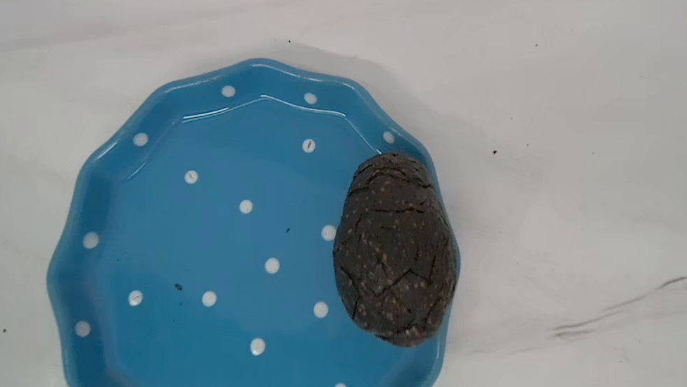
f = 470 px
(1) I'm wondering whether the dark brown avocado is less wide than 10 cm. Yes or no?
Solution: Yes.
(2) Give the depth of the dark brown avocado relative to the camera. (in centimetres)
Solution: 18.8 cm.
